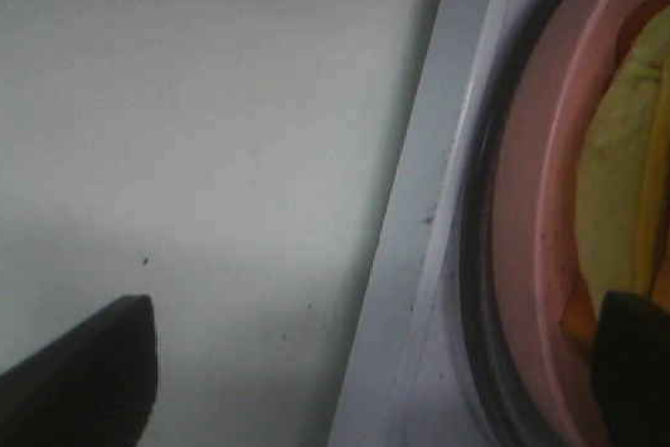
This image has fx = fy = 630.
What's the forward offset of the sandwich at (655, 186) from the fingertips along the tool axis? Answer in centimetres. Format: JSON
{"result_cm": 10.0}
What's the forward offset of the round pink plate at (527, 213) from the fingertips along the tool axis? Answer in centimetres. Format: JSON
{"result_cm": 6.4}
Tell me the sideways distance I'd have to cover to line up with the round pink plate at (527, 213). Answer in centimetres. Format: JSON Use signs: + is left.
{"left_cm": -4.5}
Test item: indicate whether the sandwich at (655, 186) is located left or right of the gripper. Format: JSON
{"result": "right"}
